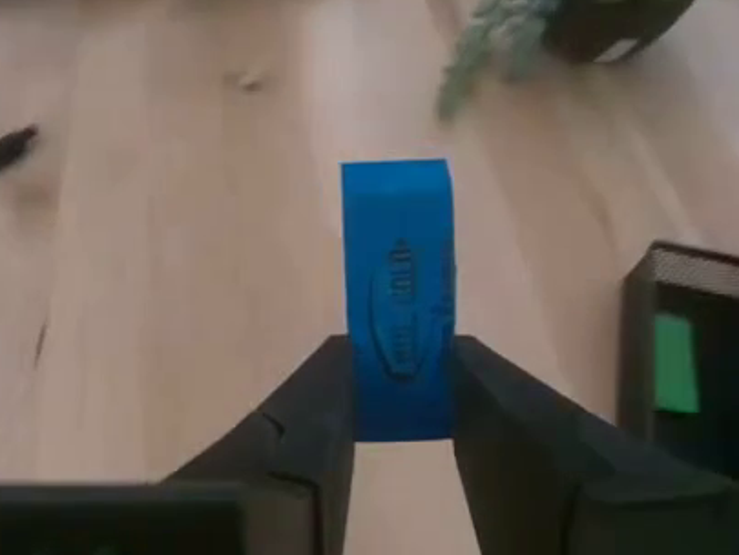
Question: What's the camera depth reading for the small blue block? Give it in centimetres. Round it.
Answer: 10 cm

Question: how long is the small blue block
Give it in centimetres. Round it.
Answer: 5 cm

Question: To pick up the small blue block, how wide is it across? Give it in centimetres. Round it.
Answer: 2 cm

